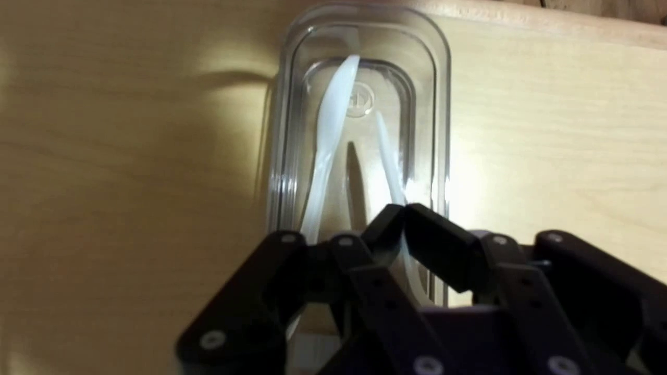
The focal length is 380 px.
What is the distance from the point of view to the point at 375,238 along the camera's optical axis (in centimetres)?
13.3

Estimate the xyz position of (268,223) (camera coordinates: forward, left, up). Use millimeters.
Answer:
(218, 39, -20)

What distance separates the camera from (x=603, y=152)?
0.235 metres

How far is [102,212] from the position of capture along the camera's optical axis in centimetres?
21.7

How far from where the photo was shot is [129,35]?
0.768ft

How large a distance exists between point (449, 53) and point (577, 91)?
0.084 m

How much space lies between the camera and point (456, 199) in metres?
0.226

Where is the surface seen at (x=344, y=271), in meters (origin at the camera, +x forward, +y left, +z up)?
(0.107, -0.002, -0.023)

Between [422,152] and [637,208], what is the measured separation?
134mm

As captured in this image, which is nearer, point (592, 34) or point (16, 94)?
point (16, 94)

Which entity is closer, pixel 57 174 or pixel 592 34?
pixel 57 174

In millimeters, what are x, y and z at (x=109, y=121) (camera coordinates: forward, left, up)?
(225, 133, 39)

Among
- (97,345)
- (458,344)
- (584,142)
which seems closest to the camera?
(458,344)

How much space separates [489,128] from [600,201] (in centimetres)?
7.9

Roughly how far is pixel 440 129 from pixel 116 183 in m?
0.192

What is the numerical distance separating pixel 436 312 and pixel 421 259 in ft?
0.202

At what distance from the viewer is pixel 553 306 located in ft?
0.281

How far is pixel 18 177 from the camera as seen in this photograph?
0.218 meters

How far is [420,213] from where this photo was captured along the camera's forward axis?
15.4cm

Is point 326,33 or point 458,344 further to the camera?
point 326,33

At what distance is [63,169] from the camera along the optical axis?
0.722ft

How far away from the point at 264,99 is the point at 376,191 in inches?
3.43

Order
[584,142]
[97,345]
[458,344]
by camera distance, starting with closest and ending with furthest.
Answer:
1. [458,344]
2. [97,345]
3. [584,142]
